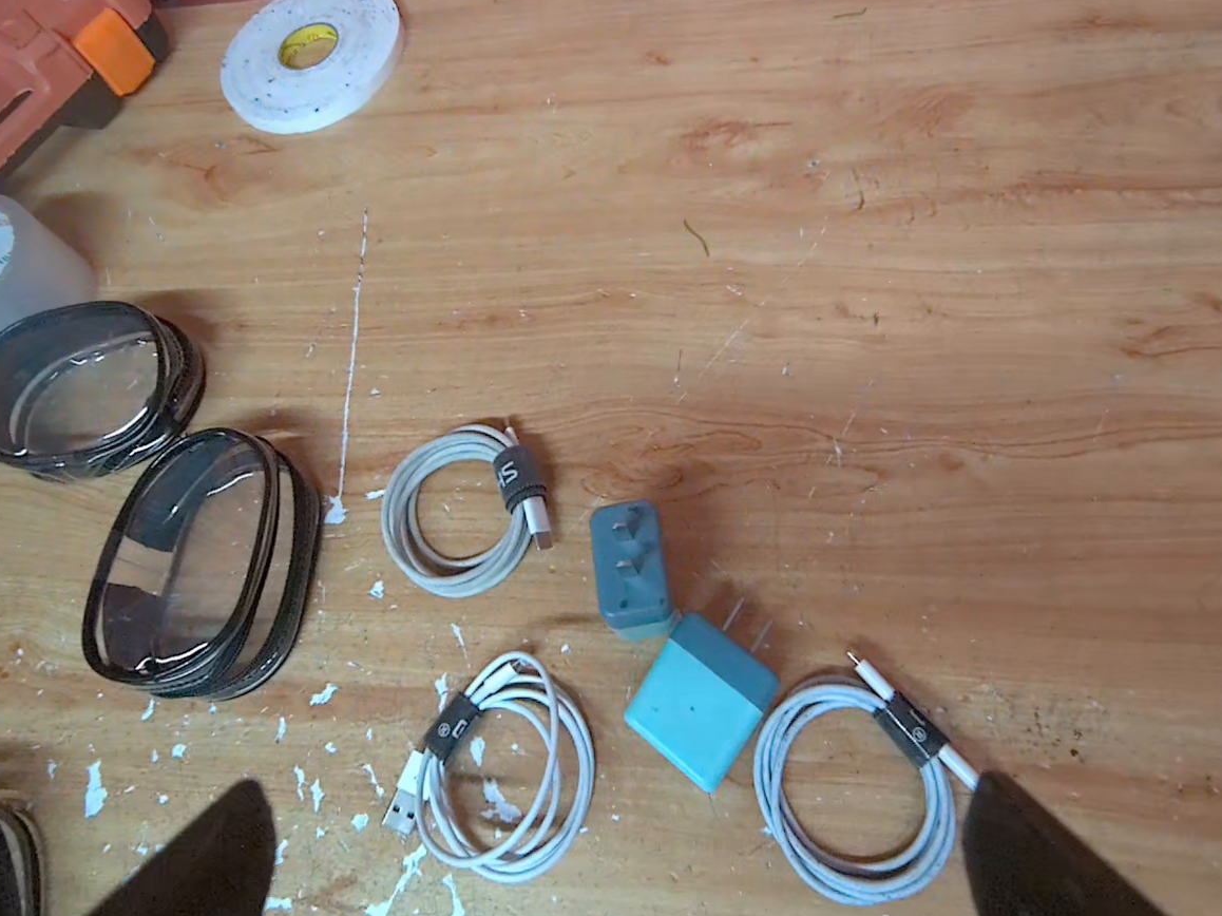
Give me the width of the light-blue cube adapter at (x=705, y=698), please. About 4.1 cm across.
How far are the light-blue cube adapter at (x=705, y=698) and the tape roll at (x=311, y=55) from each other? Just about 45.9 cm.
